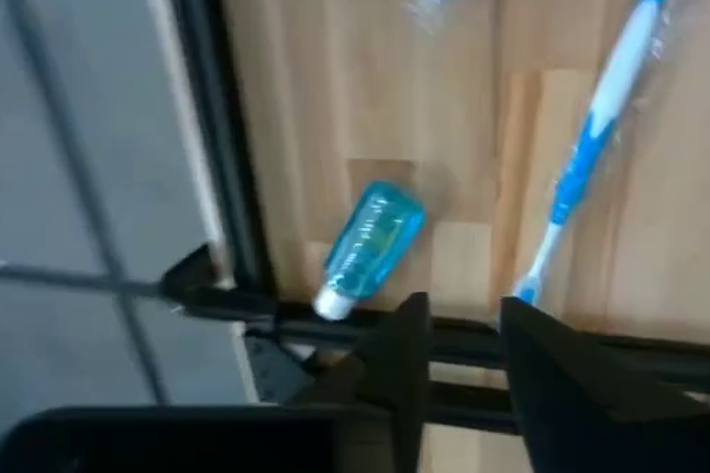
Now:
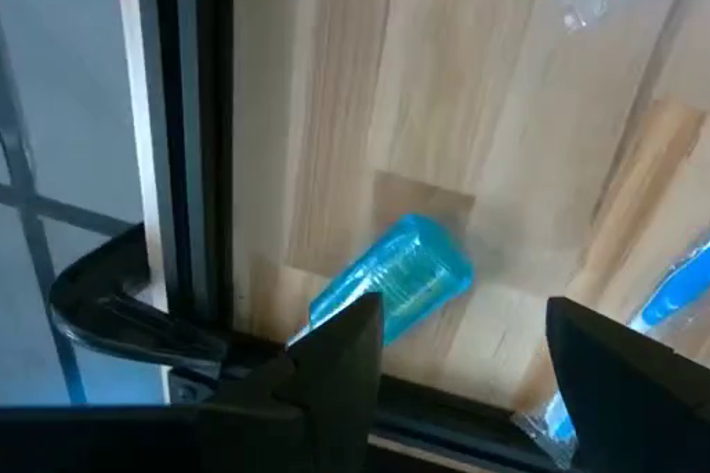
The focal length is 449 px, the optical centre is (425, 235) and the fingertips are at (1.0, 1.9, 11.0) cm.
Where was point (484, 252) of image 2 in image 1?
[431, 199]
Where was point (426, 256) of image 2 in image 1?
[391, 208]
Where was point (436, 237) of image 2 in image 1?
[396, 194]
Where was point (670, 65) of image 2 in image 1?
[507, 46]
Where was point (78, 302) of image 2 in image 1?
[179, 288]
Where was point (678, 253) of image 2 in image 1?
[559, 171]
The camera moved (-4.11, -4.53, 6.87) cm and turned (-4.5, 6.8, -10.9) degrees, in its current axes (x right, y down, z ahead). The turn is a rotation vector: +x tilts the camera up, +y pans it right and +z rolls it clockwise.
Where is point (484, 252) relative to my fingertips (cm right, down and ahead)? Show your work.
In image 1: (431, 199)
Lens distortion: small
Corrected for the turn = (431, 199) rotated by (4.5, -6.8, 10.9) degrees = (388, 160)
Disparity in x = 388 - 484 = -96 px
Pixels from centre = 388 - 425 = -37 px
Depth = (focal length * move right - pixels from centre * move ahead) / disparity = (449 * (-4.11) - (-37) * 6.87) / (-96) = (-1845.39 - (-254.19)) / (-96) = -1591.2 / (-96) = 16.6 cm
Right of the camera = (x - centre x) * depth / focal length = (484 - 425) * 16.6 / 449 = 2.2 cm
Down from the camera = (y - centre y) * depth / focal length = (252 - 235) * 16.6 / 449 = 0.6 cm
From the fingertips = (right, down, depth) - fingertips = (2.2, 0.6, 16.6) - (1.0, 1.9, 11.0) = (1.2, -1.3, 5.6) cm
Between the fingers? no
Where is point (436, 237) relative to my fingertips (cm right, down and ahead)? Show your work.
In image 1: (396, 194)
Lens distortion: small
Corrected for the turn = (396, 194) rotated by (4.5, -6.8, 10.9) degrees = (353, 147)
Disparity in y = 147 - 237 = -90 px
Pixels from centre = 147 - 235 = -88 px
Depth = (focal length * move down - pixels from centre * move ahead) / disparity = (449 * (-4.53) - (-88) * 6.87) / (-90) = (-2033.97 - (-604.56)) / (-90) = -1429.41 / (-90) = 15.9 cm
Right of the camera = (x - centre x) * depth / focal length = (436 - 425) * 15.9 / 449 = 0.4 cm
Down from the camera = (y - centre y) * depth / focal length = (237 - 235) * 15.9 / 449 = 0.1 cm
From the fingertips = (right, down, depth) - fingertips = (0.4, 0.1, 15.9) - (1.0, 1.9, 11.0) = (-0.6, -1.8, 4.9) cm
Between the fingers? no
